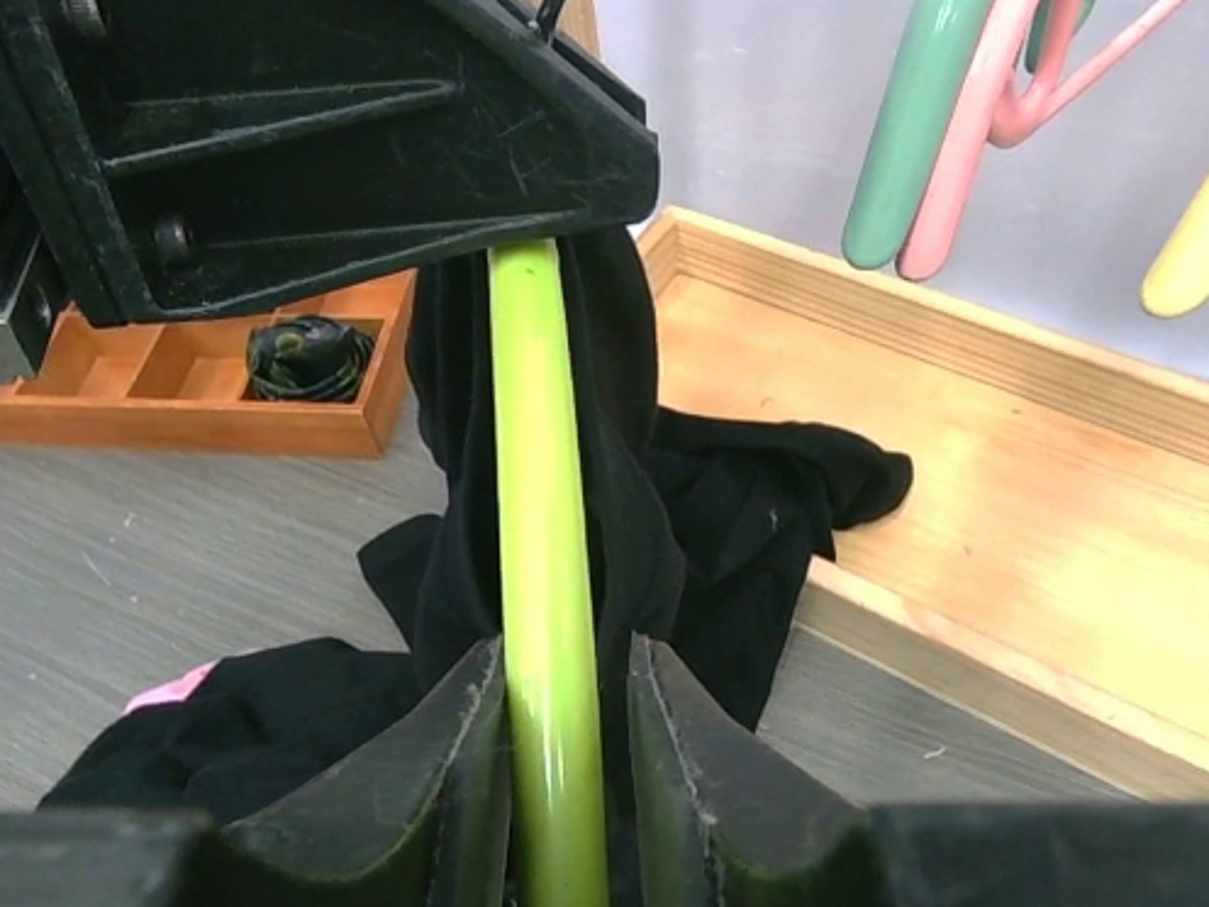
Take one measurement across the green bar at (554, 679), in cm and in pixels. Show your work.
Real span ≈ 1.1 cm
Edge pixels: (509, 682), (596, 677)
Span in pixels = √((596 − 509)² + (682 − 677)²) = 87 px
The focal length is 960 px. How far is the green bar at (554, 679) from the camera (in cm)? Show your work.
Depth = focal length × real span / span in pixels = 960 × 1.1 / 87 = 12.1 cm
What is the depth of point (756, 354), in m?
0.662
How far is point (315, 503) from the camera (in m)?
0.636
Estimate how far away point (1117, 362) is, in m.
0.567
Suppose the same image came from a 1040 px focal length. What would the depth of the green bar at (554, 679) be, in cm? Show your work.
Depth = focal length × real span / span in pixels = 1040 × 1.1 / 87 = 13.1 cm
